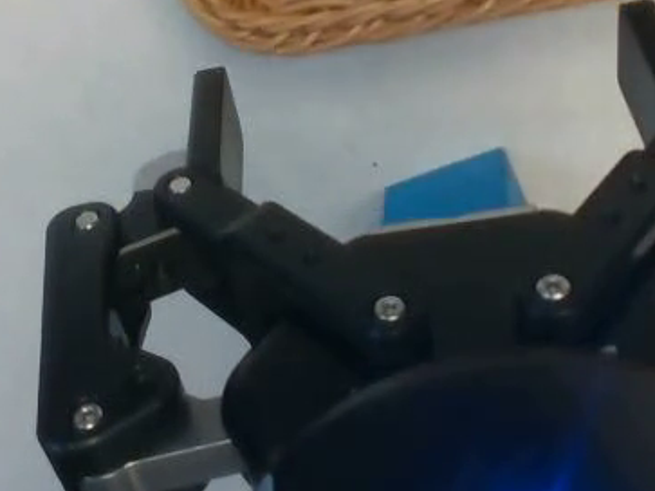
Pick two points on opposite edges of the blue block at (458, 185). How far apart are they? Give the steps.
True size ~ 5.3 cm
Opposite edges: (384, 199), (514, 176)
Apparent size = sqrt((514 - 384)**2 + (199 - 176)**2) = 132 px
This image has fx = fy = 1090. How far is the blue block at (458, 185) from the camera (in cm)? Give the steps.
Depth = focal length * true size / apparent size = 1090 * 5.3 / 132 = 43.8 cm
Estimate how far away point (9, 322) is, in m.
0.503
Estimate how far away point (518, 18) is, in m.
0.399
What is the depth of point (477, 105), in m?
0.416
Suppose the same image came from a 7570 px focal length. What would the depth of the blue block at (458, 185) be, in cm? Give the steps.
Depth = focal length * true size / apparent size = 7570 * 5.3 / 132 = 303.9 cm
